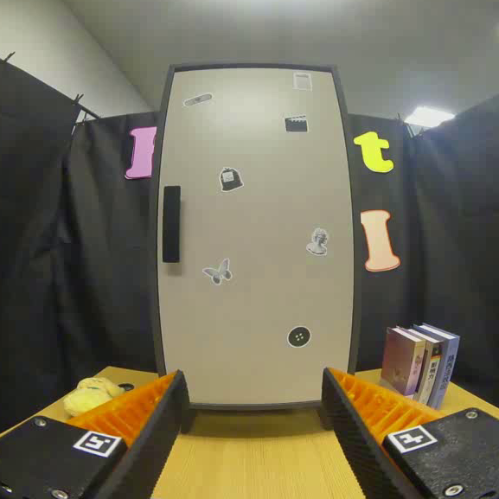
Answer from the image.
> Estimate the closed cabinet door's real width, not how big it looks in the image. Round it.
approx. 13 inches
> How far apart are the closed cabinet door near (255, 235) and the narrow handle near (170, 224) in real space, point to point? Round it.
approx. 5 inches
